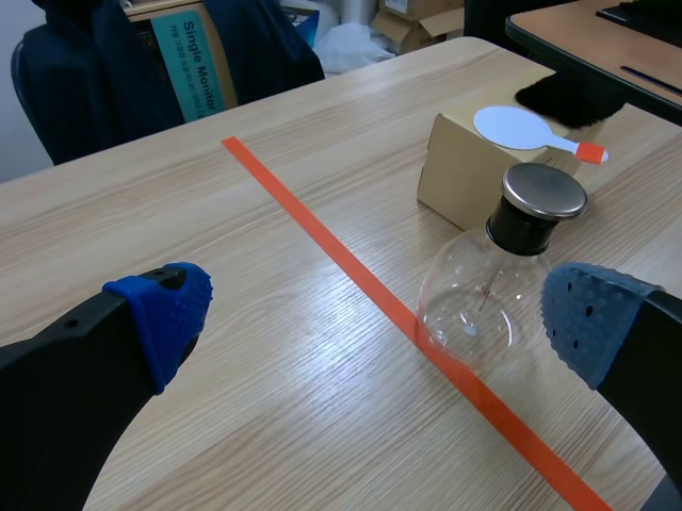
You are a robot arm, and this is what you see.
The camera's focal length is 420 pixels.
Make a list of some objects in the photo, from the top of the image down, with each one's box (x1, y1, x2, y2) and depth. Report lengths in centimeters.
1. cardboard box: [125, 0, 238, 122], 55.7 cm
2. dark blue jacket: [21, 0, 323, 164], 52.7 cm
3. cardboard box: [372, 9, 464, 54], 224.1 cm
4. white plastic bag: [314, 23, 394, 73], 214.8 cm
5. cardboard box: [418, 66, 601, 230], 39.6 cm
6. black fuzzy object: [515, 72, 624, 129], 39.5 cm
7. white paddle: [474, 105, 608, 164], 36.9 cm
8. orange tape strip: [223, 137, 611, 511], 28.4 cm
9. orange tape strip: [575, 142, 604, 165], 35.2 cm
10. round glass bottle: [418, 163, 587, 369], 29.5 cm

